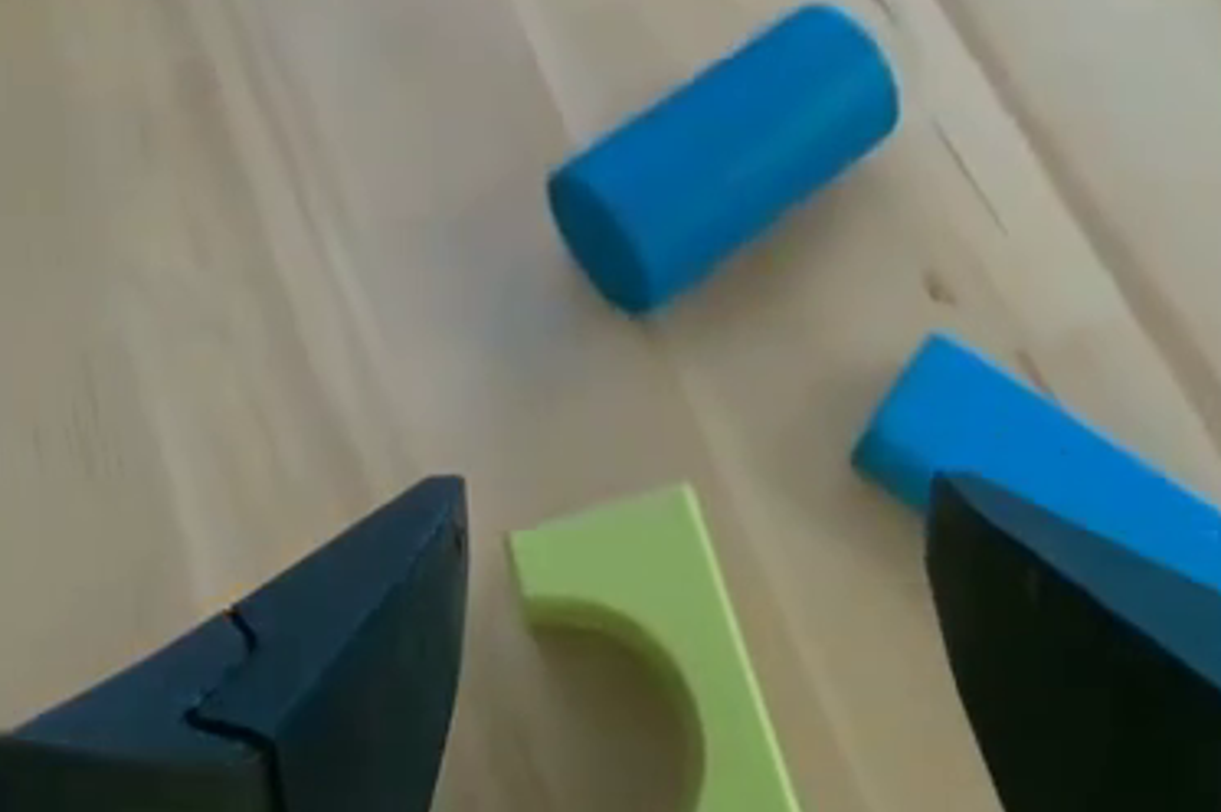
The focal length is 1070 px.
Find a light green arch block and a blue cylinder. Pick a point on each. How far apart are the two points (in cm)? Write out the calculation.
Light green arch block: at (734, 721), depth ≈ 14.4 cm
Blue cylinder: at (728, 152), depth ≈ 18.5 cm
Gap across the image ≈ 8.4 cm
Depth gap = 18.5 - 14.4 = 4.1 cm
Total distance = √(gap across the image² + depth gap²) = √(8.4² + 4.1²) = 9.3 cm
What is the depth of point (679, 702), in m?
0.151
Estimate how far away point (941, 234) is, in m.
0.212
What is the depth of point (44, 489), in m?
0.184
